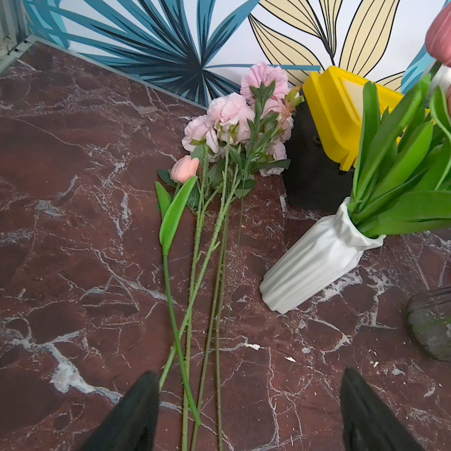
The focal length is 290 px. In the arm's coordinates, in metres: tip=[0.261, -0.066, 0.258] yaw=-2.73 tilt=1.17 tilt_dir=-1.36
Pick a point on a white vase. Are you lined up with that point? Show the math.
White vase: pixel (327, 252)
Where the gripper would land if it went straight down: (134, 429)
Gap right in the picture ≈ 0.137 m
Gap up in the picture ≈ 0.137 m
Picture right, in the arm's axes = (cos(yaw), sin(yaw)) = (cos(-2.73), sin(-2.73)) = (-0.916, -0.400)
Picture up, in the arm's axes = (-sin(yaw), cos(yaw)) = (0.400, -0.916)
Move = gap right × picture right + gap up × picture up = 0.137 × (-0.916, -0.400) + 0.137 × (0.400, -0.916) = (-0.071, -0.180) m
Goal = tip + move = (0.261, -0.066) + (-0.071, -0.180) = (0.190, -0.246) m
Distance to move = √((-0.071)² + (-0.180)²) = 0.193 m
Lined up (within 0.02 m)? 0.193 ≥ 0.02, so no
